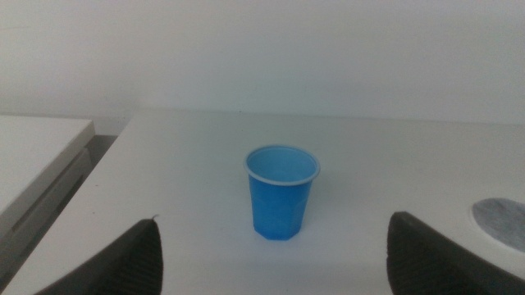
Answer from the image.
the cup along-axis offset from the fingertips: 18.8 cm
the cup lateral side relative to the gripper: right
